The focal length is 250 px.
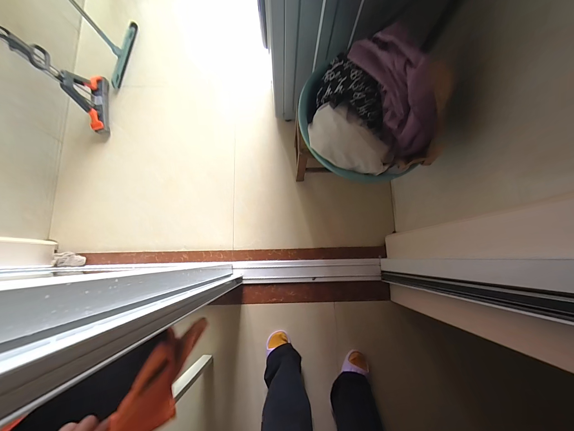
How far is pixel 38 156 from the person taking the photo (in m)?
1.09

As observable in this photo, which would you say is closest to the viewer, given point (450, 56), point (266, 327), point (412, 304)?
point (450, 56)

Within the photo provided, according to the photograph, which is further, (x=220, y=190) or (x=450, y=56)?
(x=220, y=190)

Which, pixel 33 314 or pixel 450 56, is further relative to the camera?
pixel 450 56

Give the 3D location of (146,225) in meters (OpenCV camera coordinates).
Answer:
(-0.611, 0.045, 1.082)

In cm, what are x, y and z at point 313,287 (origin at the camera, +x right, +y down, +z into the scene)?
(11.3, 30.2, 104.2)

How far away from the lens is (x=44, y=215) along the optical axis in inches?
43.04

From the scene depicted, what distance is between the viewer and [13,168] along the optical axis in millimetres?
1028

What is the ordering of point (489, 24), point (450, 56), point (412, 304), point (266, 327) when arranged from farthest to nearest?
point (266, 327)
point (412, 304)
point (450, 56)
point (489, 24)

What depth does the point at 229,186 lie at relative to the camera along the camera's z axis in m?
1.13

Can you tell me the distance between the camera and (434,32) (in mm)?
733

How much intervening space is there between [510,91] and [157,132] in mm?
1302

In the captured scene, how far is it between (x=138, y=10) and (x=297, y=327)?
2492 mm

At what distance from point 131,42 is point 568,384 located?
1.92m

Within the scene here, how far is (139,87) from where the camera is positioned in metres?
1.27

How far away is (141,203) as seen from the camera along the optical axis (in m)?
1.10

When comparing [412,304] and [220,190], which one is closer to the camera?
[412,304]

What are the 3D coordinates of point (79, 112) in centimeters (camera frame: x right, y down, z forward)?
(-101.5, -50.6, 121.6)

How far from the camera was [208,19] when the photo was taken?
1800 millimetres

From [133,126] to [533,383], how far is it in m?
1.59

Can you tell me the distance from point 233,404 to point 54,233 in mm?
1052

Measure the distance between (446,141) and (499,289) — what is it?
49.3cm

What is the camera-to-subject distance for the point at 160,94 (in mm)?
1275
